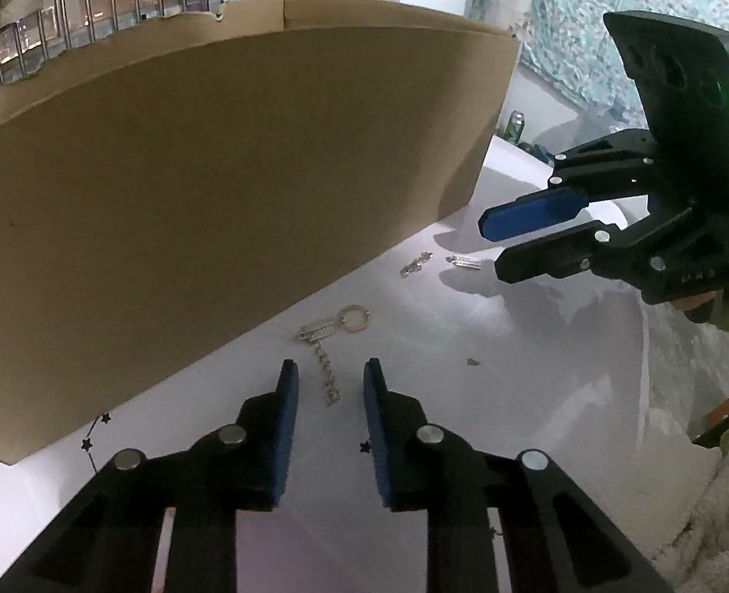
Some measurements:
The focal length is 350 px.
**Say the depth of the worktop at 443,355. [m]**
Judging by eye, the worktop at 443,355 is 0.141 m from the camera.

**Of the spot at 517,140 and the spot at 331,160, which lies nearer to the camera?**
Looking at the spot at 517,140 and the spot at 331,160, the camera sits closer to the spot at 331,160.

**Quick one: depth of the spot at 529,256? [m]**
From where the picture was taken, the spot at 529,256 is about 0.130 m away.

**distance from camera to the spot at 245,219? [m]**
The camera is separated from the spot at 245,219 by 0.095 m.

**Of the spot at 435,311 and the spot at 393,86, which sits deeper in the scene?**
For the spot at 435,311 versus the spot at 393,86, the deeper object is the spot at 435,311.

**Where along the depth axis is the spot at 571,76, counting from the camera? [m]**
The distance between the lens and the spot at 571,76 is 1.078 m.

